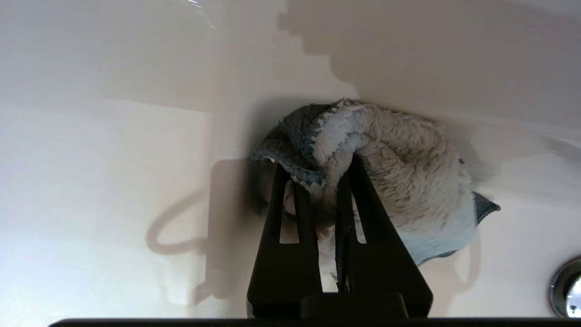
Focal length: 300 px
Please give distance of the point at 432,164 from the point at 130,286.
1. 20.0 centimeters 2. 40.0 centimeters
1. 20.0 centimeters
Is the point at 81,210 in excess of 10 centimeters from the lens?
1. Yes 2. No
1. Yes
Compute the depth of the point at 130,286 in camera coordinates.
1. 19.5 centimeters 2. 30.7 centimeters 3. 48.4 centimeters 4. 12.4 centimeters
1. 19.5 centimeters
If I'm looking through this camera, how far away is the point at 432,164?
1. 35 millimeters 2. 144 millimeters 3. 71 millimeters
2. 144 millimeters
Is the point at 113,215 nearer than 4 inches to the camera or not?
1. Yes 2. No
2. No
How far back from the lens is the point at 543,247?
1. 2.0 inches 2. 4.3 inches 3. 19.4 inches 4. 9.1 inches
4. 9.1 inches
